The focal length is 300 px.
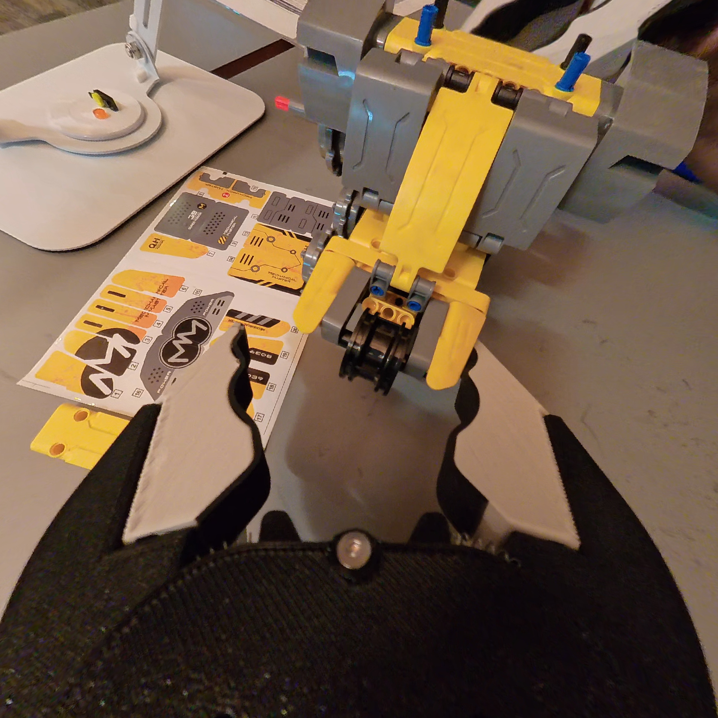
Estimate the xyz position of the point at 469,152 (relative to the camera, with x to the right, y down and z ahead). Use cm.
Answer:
(3.4, -6.4, 9.4)

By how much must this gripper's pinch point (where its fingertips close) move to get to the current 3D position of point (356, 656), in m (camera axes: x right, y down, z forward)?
(0.000, 0.055, -0.112)

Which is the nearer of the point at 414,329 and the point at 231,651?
the point at 231,651

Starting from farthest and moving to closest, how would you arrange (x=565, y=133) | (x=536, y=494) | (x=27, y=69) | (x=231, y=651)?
(x=27, y=69) > (x=565, y=133) > (x=536, y=494) > (x=231, y=651)

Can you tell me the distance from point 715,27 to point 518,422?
212 millimetres

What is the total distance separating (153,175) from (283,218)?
0.325 feet

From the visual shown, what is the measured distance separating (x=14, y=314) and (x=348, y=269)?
0.641 feet

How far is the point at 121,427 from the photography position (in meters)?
0.144

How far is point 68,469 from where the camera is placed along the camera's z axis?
0.140 meters

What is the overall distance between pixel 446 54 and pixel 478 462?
12.6 cm

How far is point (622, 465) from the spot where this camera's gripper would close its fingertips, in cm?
17.3

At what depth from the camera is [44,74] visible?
9.82 inches

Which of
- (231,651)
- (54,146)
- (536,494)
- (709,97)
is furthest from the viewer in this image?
(54,146)

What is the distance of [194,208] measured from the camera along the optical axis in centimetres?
21.7

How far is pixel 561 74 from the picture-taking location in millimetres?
97

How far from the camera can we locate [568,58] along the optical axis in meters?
0.103

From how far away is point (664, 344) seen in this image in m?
0.216

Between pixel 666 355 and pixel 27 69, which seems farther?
pixel 27 69

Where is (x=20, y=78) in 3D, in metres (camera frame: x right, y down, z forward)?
(-0.281, -0.232, 0.249)

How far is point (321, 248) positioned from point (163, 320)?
115 mm

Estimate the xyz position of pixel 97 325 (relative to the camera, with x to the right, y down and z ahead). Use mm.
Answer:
(-149, -19, 171)

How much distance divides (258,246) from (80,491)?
181mm

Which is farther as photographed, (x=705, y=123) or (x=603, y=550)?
(x=705, y=123)

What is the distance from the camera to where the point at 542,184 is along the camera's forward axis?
9.7cm

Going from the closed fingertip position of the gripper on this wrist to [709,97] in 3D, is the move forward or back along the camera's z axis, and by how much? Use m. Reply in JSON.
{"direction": "forward", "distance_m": 0.033}

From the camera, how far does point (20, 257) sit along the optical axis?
0.601 feet

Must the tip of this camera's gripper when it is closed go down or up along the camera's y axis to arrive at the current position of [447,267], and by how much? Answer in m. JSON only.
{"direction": "up", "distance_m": 0.023}
